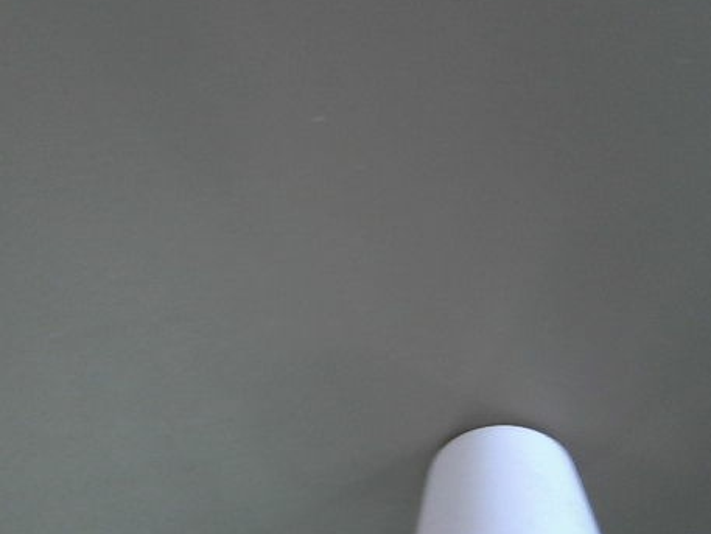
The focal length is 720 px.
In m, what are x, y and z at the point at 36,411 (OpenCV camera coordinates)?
(-0.134, 0.061, 0.303)

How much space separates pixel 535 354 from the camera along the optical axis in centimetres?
26.5

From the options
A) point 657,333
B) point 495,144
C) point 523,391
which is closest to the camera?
point 495,144

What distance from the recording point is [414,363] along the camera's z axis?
0.272 m

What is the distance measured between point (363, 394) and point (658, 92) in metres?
0.150

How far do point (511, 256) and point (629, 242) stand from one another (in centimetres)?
3.9

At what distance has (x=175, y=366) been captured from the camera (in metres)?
0.283

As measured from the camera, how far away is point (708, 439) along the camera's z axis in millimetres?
276

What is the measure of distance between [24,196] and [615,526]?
0.267 m

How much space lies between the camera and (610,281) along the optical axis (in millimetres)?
248

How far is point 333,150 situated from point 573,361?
117 mm

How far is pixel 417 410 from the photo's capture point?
28.4cm

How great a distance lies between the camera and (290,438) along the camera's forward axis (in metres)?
0.298

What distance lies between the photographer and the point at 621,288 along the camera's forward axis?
0.815 ft

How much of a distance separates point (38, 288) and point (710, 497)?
277 millimetres

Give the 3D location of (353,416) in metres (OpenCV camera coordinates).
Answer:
(-0.001, 0.060, 0.289)

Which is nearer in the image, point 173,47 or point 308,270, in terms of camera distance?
point 173,47

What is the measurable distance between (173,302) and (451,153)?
0.379ft

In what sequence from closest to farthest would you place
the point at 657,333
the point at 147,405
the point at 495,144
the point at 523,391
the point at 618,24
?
the point at 618,24
the point at 495,144
the point at 657,333
the point at 523,391
the point at 147,405

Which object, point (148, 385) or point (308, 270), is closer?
point (308, 270)

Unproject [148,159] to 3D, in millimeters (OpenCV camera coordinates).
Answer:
(-69, -36, 241)

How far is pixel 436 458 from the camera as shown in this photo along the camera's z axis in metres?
0.273

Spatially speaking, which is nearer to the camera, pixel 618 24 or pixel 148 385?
pixel 618 24
